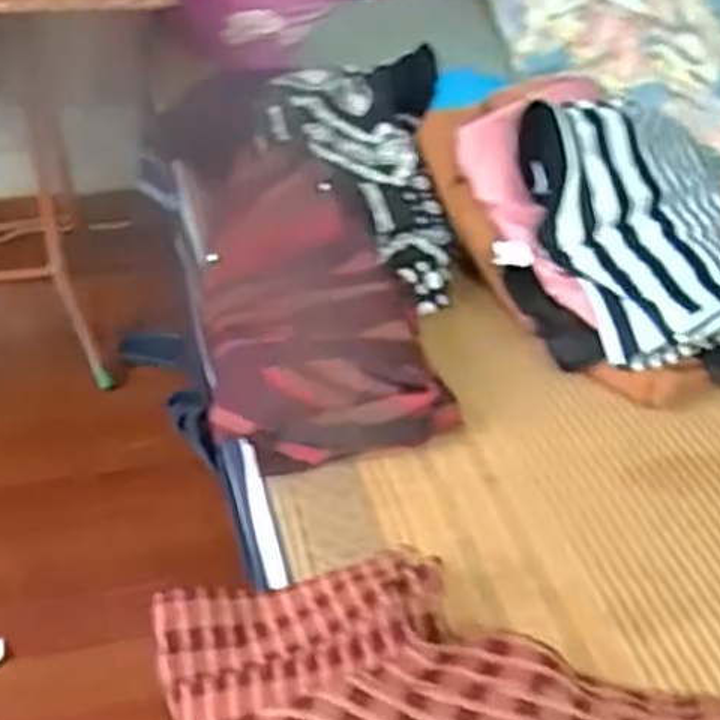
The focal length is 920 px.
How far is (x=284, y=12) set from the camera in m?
1.135

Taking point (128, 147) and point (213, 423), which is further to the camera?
point (128, 147)

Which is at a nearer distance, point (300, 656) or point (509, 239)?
point (300, 656)

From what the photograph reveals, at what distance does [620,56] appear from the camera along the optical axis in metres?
1.015

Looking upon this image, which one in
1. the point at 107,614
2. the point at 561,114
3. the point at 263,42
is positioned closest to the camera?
the point at 561,114

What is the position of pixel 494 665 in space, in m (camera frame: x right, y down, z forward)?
(0.065, 0.149, 0.436)

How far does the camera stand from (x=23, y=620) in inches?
40.12

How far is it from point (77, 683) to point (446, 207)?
0.619m

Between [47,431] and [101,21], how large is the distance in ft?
1.767

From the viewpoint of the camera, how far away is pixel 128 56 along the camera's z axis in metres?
1.244

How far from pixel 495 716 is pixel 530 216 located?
0.412 metres

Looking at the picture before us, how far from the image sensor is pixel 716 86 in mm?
922

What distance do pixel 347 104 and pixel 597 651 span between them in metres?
0.513

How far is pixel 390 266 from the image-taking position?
0.714 m

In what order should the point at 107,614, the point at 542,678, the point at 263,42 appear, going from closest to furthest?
1. the point at 542,678
2. the point at 107,614
3. the point at 263,42

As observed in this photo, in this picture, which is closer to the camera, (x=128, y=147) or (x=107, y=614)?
(x=107, y=614)

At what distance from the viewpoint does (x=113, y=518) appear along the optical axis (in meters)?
1.112

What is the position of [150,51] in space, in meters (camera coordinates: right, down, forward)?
(-0.273, -0.401, 1.231)

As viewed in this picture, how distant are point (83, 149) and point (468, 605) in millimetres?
1117

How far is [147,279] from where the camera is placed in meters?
1.543

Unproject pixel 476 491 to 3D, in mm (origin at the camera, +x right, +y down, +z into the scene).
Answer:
(75, 84, 582)

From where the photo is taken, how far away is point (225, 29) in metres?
1.171

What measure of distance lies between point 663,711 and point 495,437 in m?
0.230
